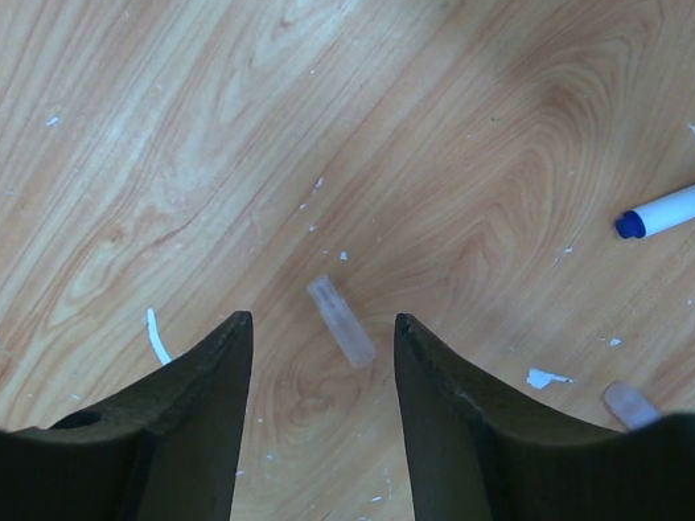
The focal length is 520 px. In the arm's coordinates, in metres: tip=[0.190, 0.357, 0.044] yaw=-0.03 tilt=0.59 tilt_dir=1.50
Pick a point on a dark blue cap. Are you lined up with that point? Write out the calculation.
Dark blue cap: pixel (630, 226)
Spot straight below the gripper: (305, 288)
Error right in the picture ≈ 0.106 m
Error up in the picture ≈ 0.023 m
Picture right, in the arm's axes = (cos(yaw), sin(yaw)) = (cos(-0.03), sin(-0.03)) = (1.000, -0.030)
Picture up, in the arm's axes = (-sin(yaw), cos(yaw)) = (0.030, 1.000)
Move = error right × picture right + error up × picture up = 0.106 × (1.000, -0.030) + 0.023 × (0.030, 1.000) = (0.107, 0.020) m
Goal = tip + move = (0.190, 0.357) + (0.107, 0.020) = (0.297, 0.377) m
Distance to move = √(0.107² + 0.020²) = 0.109 m
Lined up (within 0.02 m)? 0.109 ≥ 0.02, so no
